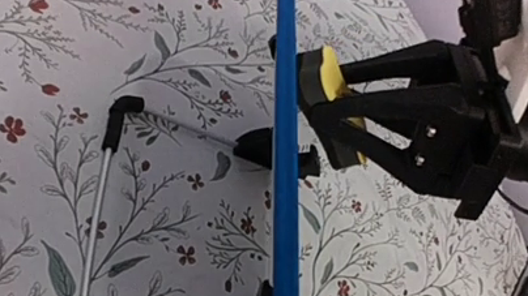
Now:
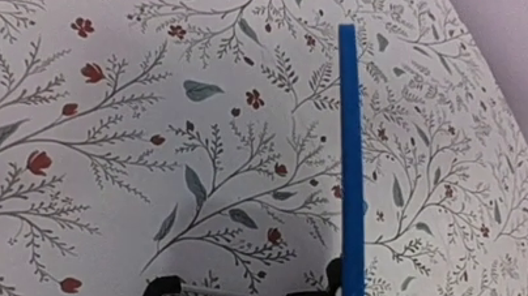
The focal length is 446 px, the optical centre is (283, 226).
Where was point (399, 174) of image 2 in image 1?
hidden
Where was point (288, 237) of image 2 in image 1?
[237, 100]
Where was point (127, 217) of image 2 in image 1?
[104, 53]
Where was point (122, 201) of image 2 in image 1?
[101, 42]
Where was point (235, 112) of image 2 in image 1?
[198, 7]
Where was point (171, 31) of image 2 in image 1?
out of view
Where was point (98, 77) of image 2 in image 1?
out of view
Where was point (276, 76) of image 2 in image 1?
out of view
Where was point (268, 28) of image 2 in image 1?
out of view
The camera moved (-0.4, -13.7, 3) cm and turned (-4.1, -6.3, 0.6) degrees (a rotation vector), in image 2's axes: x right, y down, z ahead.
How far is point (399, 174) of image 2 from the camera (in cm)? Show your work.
Same point in image 1: hidden, so can't triangulate
Depth ≈ 41.6 cm
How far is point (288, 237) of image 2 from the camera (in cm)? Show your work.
Same point in image 1: (237, 100)
Lens distortion: small
Corrected for the turn = (237, 100) rotated by (4.1, 6.3, -0.6) degrees = (284, 66)
Shift in y = 66 − 237 = -171 px
Pixels from centre = 66 − 226 = -160 px
Depth = (focal length × move down − pixels from centre × move ahead) / shift = (446 × (-13.7) − (-160) × 3) / (-171) = (-6110.2 − (-480)) / (-171) = -5630.2 / (-171) = 32.9 cm
